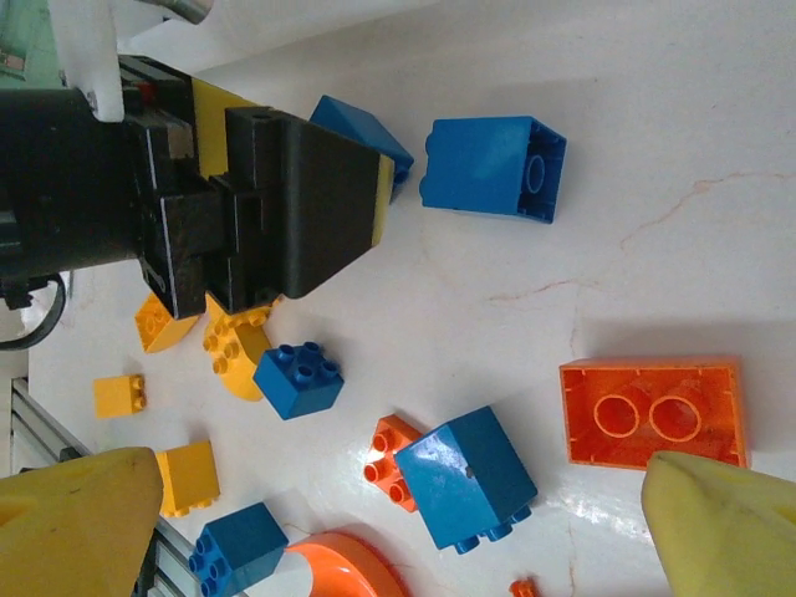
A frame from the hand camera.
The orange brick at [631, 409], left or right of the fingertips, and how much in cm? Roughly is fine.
right: 7

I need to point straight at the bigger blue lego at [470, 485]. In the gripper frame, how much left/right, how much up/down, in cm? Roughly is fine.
right: 2, then down: 6

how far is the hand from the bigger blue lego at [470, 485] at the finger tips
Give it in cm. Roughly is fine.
9

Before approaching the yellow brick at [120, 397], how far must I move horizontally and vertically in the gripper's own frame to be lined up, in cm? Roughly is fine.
left: 23, then down: 17

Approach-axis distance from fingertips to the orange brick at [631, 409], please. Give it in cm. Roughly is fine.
5

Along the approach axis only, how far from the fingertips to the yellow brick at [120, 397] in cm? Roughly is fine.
24

